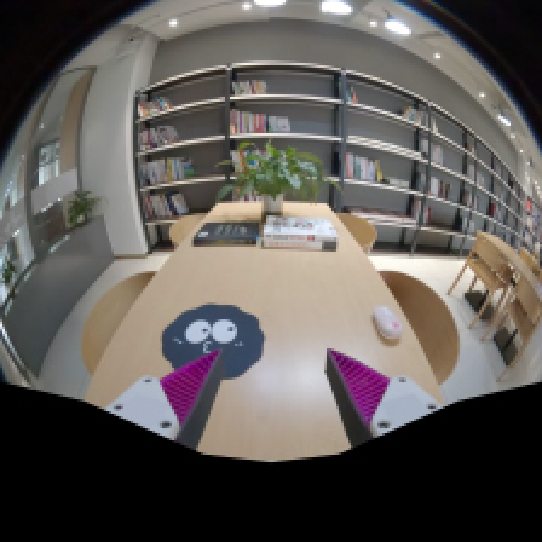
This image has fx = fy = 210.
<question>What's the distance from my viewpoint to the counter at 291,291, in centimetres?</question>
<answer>Maybe 53.9 cm.</answer>
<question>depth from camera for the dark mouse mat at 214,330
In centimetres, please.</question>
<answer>The dark mouse mat at 214,330 sits about 42.1 cm away.</answer>
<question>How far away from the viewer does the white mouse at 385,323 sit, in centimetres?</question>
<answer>Depth: 39.0 cm.</answer>
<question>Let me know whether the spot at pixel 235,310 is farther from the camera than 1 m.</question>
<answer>no</answer>
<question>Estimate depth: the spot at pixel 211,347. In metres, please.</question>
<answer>Depth: 0.384 m.</answer>
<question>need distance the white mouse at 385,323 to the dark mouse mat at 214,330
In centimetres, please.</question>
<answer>36.3 cm</answer>
